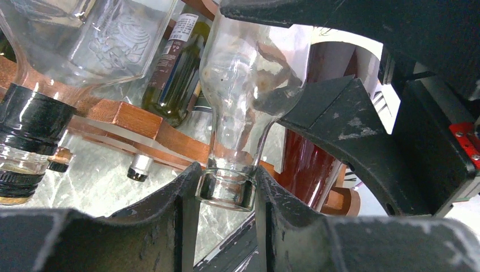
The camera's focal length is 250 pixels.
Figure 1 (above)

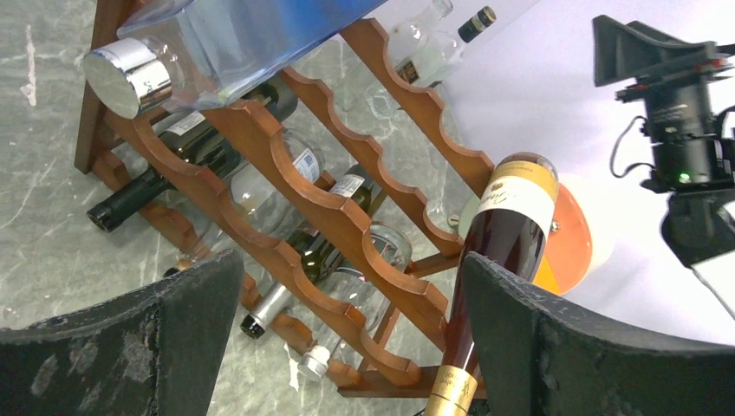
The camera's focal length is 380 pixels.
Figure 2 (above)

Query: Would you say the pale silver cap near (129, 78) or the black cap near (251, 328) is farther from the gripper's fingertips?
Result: the black cap
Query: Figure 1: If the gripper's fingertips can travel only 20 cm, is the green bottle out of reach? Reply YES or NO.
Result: YES
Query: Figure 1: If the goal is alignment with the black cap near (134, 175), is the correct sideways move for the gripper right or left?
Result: left
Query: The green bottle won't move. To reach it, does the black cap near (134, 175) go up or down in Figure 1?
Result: up
